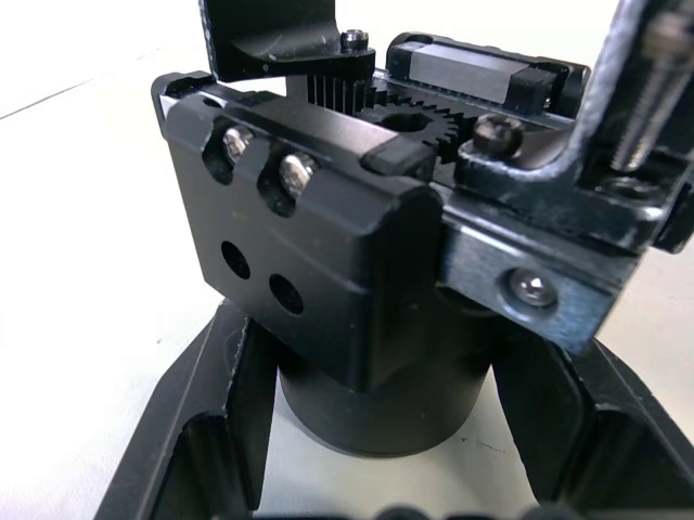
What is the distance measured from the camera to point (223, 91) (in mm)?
63

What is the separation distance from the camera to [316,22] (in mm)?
70

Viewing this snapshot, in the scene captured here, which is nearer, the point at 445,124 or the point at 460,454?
the point at 445,124

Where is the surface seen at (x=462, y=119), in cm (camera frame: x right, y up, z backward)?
(1.8, 2.1, -6.5)

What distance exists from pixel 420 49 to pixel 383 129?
0.03m

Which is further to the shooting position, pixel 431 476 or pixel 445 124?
pixel 431 476

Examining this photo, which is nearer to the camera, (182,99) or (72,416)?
(182,99)

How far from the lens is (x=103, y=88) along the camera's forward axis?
233 millimetres

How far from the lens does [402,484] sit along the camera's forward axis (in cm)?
8.6

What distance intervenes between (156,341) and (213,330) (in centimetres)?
4.6

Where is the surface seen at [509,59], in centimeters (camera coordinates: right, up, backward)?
(2.7, 3.3, -7.1)

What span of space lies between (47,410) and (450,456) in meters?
0.09

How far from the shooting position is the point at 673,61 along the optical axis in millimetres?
34

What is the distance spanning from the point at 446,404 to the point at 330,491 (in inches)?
1.20

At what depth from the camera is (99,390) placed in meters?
0.10

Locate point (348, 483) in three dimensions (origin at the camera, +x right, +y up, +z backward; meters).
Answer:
(0.001, -0.046, -0.087)

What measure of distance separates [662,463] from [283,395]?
65mm

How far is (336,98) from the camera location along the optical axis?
0.241 ft

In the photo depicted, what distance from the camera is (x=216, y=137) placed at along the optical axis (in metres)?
0.06

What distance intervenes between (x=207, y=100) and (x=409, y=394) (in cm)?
5.8

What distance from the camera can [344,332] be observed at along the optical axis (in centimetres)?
5.3
